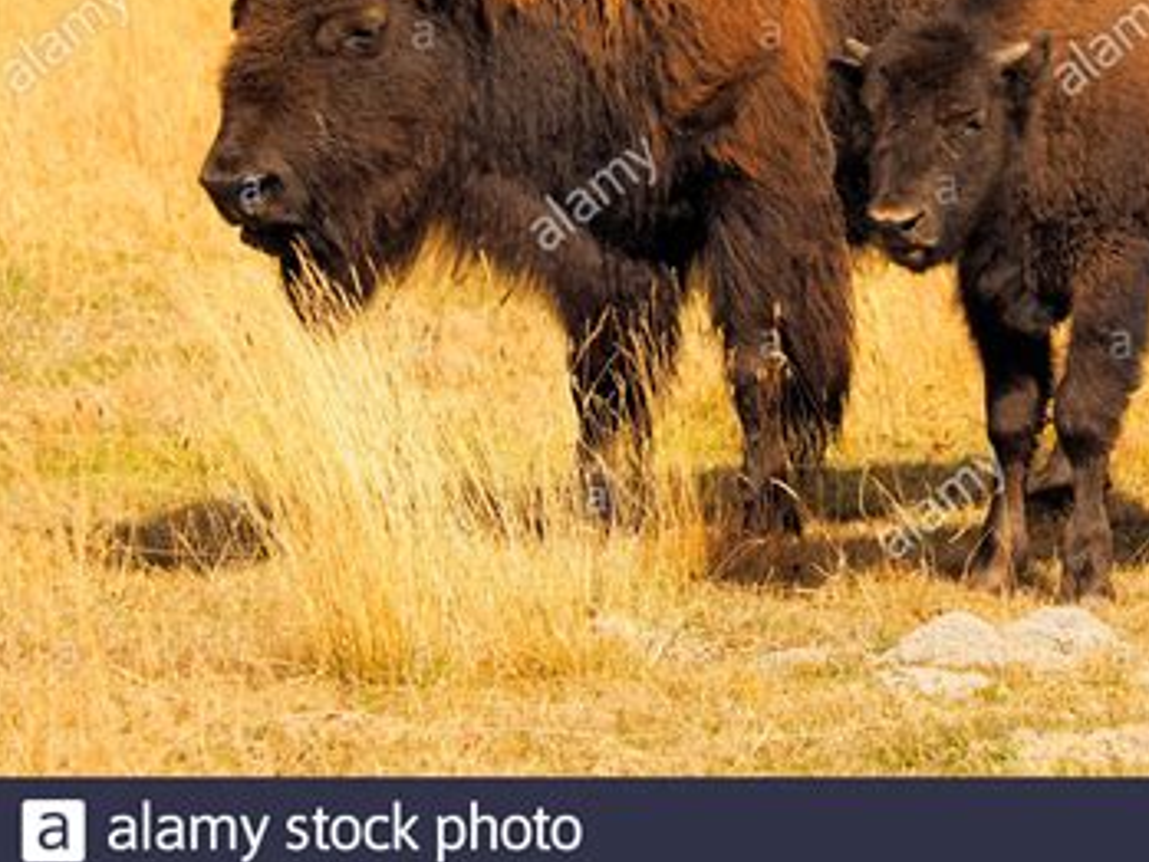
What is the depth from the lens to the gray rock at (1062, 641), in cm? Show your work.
Edges: (1007, 649), (1113, 628)
True size across the line of sight ≈ 28.9 cm
Size in pixels = √((1113 − 1007)² + (649 − 628)²) = 108 px
Focal length ≈ 6080 px
Distance from the camera = focal length × true size ÷ size in pixels = 6080 × 28.9 ÷ 108 = 1627.0 cm
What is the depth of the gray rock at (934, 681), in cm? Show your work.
Edges: (879, 678), (990, 682)
True size across the line of sight ≈ 28.4 cm
Size in pixels = √((990 − 879)² + (682 − 678)²) = 111 px
Distance from the camera = focal length × true size ÷ size in pixels = 6080 × 28.4 ÷ 111 = 1555.6 cm
